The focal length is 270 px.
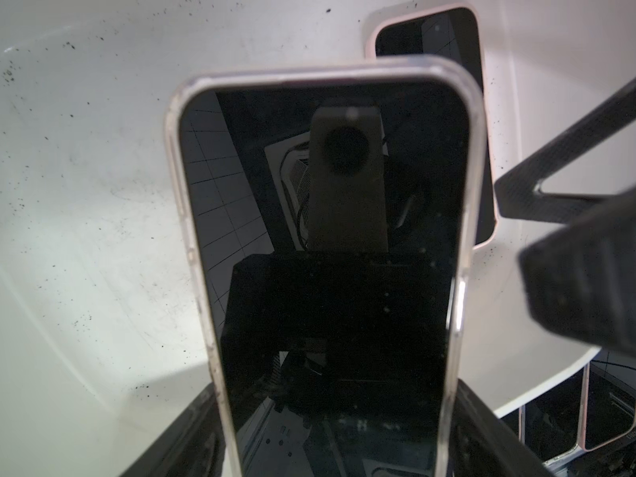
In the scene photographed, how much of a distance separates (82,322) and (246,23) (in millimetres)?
195

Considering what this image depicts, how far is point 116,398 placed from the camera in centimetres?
18.7

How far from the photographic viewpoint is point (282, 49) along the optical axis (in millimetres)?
152

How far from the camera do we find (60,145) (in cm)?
14.8

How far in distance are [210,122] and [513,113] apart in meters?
0.207

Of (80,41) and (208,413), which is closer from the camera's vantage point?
(208,413)

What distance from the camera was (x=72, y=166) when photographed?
0.495 feet

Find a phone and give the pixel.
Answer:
(322, 247)

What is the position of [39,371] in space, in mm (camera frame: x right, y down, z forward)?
(-160, 72, 159)

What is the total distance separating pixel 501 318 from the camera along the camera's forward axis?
19.2 centimetres

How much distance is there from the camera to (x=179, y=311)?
0.182 meters

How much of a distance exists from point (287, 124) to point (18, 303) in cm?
20.0

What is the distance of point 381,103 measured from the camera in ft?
0.208

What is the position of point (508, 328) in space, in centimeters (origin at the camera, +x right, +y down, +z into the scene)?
(13.6, 6.0, 18.7)

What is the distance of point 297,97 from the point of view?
0.065 meters

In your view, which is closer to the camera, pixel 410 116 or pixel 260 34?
pixel 410 116

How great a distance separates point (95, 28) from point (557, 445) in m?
0.515

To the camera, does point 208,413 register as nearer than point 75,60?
Yes
